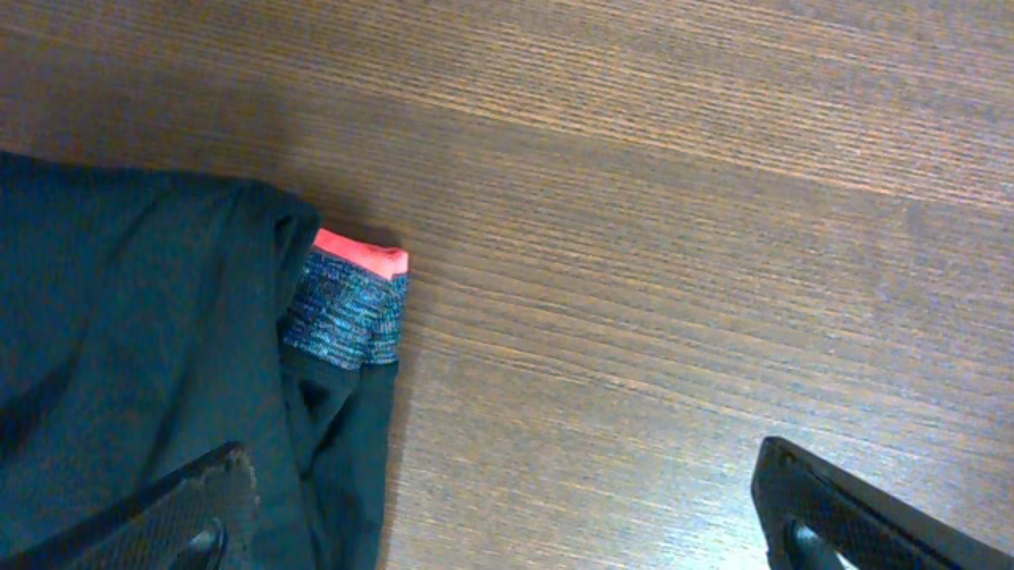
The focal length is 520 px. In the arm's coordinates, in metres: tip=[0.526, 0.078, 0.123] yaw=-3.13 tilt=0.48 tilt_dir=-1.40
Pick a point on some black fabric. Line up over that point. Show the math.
Black fabric: pixel (152, 258)
Where the gripper would land: (531, 369)
Offset right in the image ≈ -0.133 m
Offset up in the image ≈ 0.044 m
Image right, in the arm's axes = (cos(yaw), sin(yaw)) = (cos(-3.13), sin(-3.13)) = (-1.000, -0.012)
Image up, in the arm's axes = (-sin(yaw), cos(yaw)) = (0.012, -1.000)
Move = offset right × image right + offset up × image up = -0.133 × (-1.000, -0.012) + 0.044 × (0.012, -1.000) = (0.134, -0.042) m
Goal = tip + move = (0.526, 0.078) + (0.134, -0.042) = (0.660, 0.036) m
Length of the move = √(0.134² + (-0.042)²) = 0.140 m
Already lined up (within 0.02 m)? 0.140 ≥ 0.02, so no
